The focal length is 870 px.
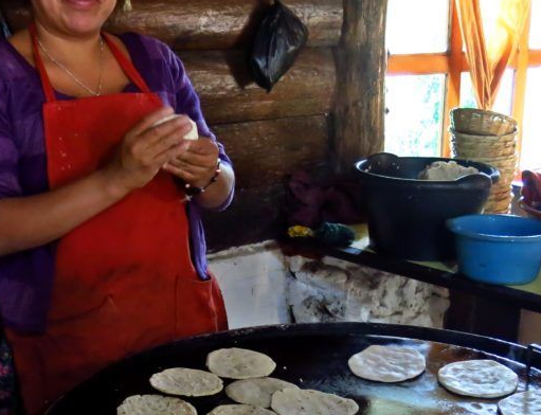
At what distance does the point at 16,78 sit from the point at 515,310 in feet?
6.97

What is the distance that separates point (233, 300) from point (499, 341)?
1.55 meters

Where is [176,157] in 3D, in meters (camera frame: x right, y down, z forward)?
(-0.23, -0.12, 2.20)

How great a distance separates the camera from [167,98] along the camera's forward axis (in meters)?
2.48

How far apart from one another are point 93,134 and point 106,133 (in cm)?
4

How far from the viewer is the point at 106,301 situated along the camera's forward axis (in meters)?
2.31

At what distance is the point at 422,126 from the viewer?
5371 millimetres

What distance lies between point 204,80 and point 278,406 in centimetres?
165

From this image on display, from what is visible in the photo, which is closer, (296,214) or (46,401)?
(46,401)

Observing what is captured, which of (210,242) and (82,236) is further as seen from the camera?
(210,242)

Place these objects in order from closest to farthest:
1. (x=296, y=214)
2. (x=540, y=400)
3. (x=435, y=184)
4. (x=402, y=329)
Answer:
(x=540, y=400) < (x=402, y=329) < (x=435, y=184) < (x=296, y=214)

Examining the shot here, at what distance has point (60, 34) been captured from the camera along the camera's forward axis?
2.31 meters

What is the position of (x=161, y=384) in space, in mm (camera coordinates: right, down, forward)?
(-277, 452, 2202)

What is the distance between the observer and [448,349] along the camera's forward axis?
2.45m

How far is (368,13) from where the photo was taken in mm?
3865

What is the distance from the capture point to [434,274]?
3201mm

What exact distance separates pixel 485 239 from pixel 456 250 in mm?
191

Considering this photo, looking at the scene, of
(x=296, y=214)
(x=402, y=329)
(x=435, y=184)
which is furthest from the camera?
(x=296, y=214)

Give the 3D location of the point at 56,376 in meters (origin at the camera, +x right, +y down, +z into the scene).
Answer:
(-0.57, 0.45, 2.32)

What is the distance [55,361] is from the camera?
2321 millimetres

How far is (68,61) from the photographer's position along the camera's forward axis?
2328 mm

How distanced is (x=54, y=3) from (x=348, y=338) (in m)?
1.20

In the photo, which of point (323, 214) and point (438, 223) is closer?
point (438, 223)
